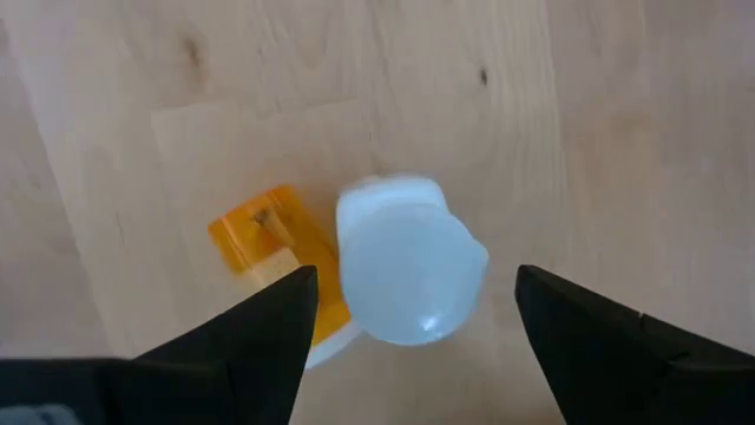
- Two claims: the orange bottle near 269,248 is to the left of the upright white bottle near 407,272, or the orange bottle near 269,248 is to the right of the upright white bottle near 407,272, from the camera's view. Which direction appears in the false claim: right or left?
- Right.
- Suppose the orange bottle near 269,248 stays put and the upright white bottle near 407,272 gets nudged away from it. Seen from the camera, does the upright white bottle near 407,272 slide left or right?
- Right.
